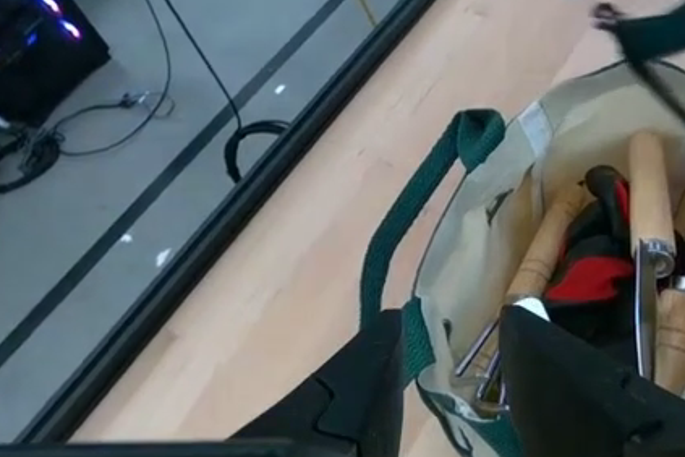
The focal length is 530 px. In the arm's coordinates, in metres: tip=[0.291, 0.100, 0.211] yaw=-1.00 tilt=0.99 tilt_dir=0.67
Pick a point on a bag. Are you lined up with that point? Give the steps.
Bag: at (525, 156)
Where the gripper would land if lowered straight down: (467, 427)
Gap right in the picture ≈ 0.038 m
Gap up in the picture ≈ 0.125 m
Picture right, in the arm's axes = (cos(yaw), sin(yaw)) = (cos(-1.00), sin(-1.00)) = (0.540, -0.841)
Picture up, in the arm's axes = (-sin(yaw), cos(yaw)) = (0.841, 0.540)
Move = gap right × picture right + gap up × picture up = 0.038 × (0.540, -0.841) + 0.125 × (0.841, 0.540) = (0.126, 0.036) m
New position = tip + move = (0.291, 0.100) + (0.126, 0.036) = (0.417, 0.136) m
Distance to move = √(0.126² + 0.036²) = 0.131 m
Lined up (within 0.02 m)? 0.131 ≥ 0.02, so no
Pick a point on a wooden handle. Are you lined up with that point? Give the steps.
Wooden handle: at (679, 311)
Where the gripper would land if lowered straight down: (467, 427)
Gap right in the picture ≈ 0.087 m
Gap up in the picture ≈ 0.048 m
Picture right, in the arm's axes = (cos(yaw), sin(yaw)) = (cos(-1.00), sin(-1.00)) = (0.540, -0.841)
Picture up, in the arm's axes = (-sin(yaw), cos(yaw)) = (0.841, 0.540)
Move = gap right × picture right + gap up × picture up = 0.087 × (0.540, -0.841) + 0.048 × (0.841, 0.540) = (0.087, -0.047) m
New position = tip + move = (0.291, 0.100) + (0.087, -0.047) = (0.378, 0.053) m
Distance to move = √(0.087² + (-0.047)²) = 0.099 m
Lined up (within 0.02 m)? 0.099 ≥ 0.02, so no
